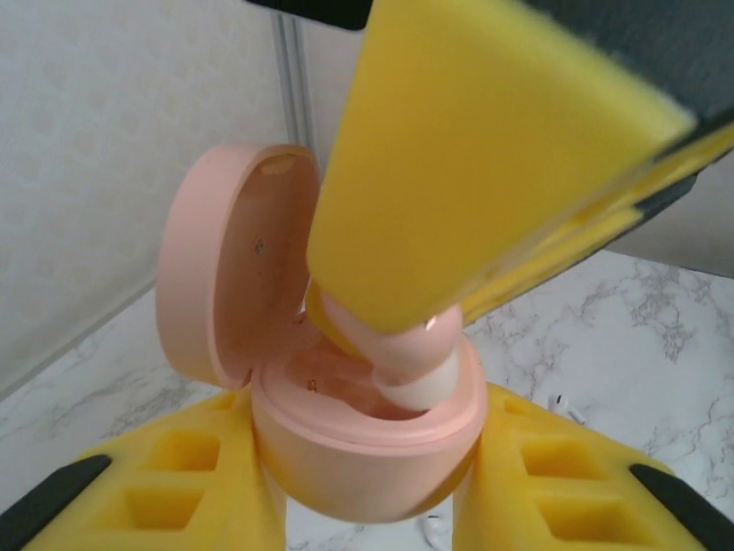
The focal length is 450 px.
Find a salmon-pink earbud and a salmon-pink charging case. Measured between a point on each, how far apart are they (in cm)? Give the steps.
Salmon-pink earbud: at (416, 361), depth ≈ 5.6 cm
Salmon-pink charging case: at (362, 459), depth ≈ 5.7 cm
Offset across the image ≈ 1.5 cm
Depth offset = 5.7 - 5.6 = 0.1 cm
Straight-line distance = √(offset across the image² + depth offset²) = √(1.5² + 0.1²) = 1.5 cm
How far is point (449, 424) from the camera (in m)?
0.062
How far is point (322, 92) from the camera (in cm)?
76.9
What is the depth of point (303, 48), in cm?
73.1
